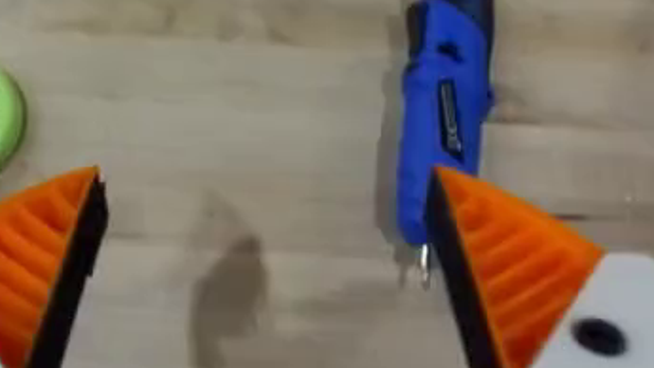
[INFO] camera depth of point (120,120): 431 millimeters
[INFO] distance between point (209,310) and point (203,353): 25 millimeters
[INFO] depth to point (203,353): 410 millimeters
[INFO] point (325,162) depth value: 438 millimeters
[INFO] point (465,88) range from camera: 413 millimeters
[INFO] distance from camera to point (209,310): 415 millimeters
